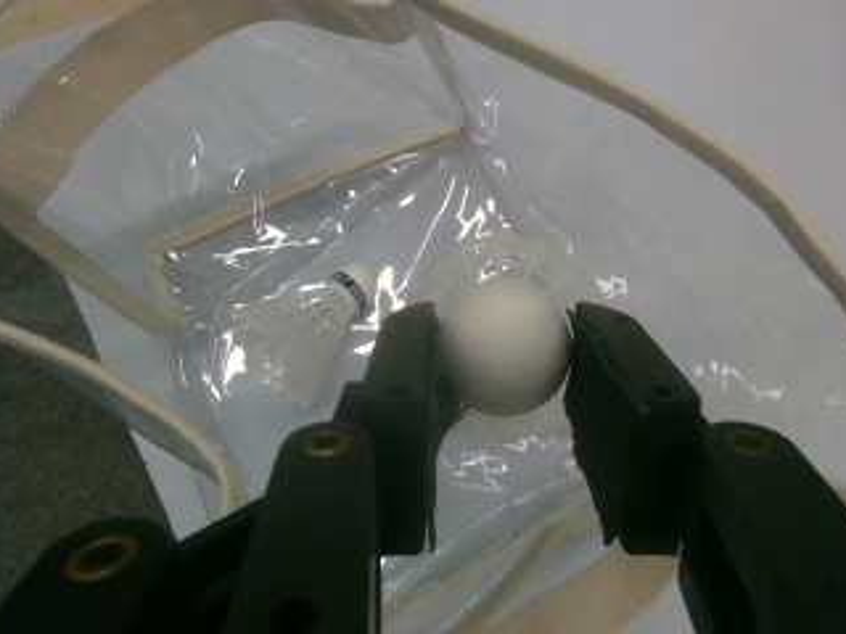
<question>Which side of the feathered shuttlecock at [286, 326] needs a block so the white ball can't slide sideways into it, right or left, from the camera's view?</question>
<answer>right</answer>
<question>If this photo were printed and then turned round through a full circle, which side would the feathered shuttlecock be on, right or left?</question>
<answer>left</answer>
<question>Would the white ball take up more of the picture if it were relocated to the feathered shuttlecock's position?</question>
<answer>no</answer>
